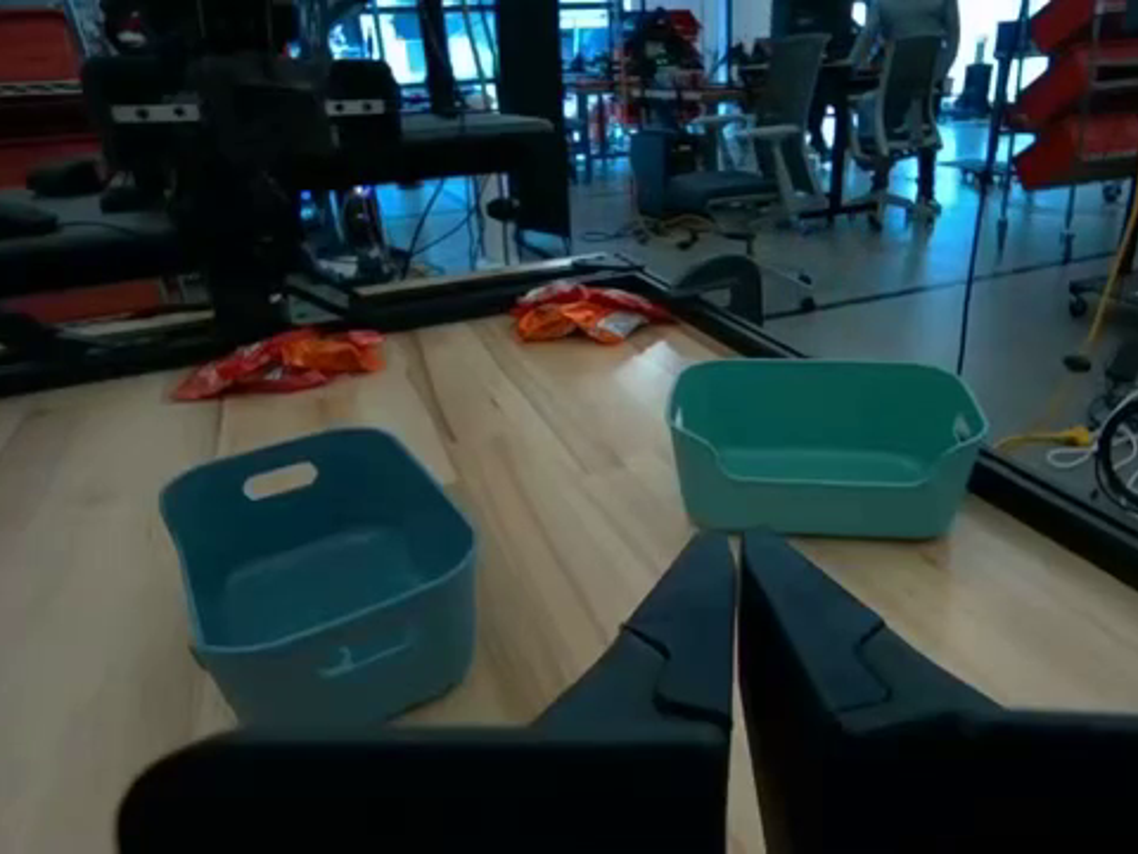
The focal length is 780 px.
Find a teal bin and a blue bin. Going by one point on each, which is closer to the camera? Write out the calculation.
Teal bin: at (826, 447), depth ≈ 45.8 cm
Blue bin: at (330, 565), depth ≈ 38.0 cm
Depths: 38.0 < 45.8
Answer: blue bin
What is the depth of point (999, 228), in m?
3.80
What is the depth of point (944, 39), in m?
3.61
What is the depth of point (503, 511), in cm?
42.3
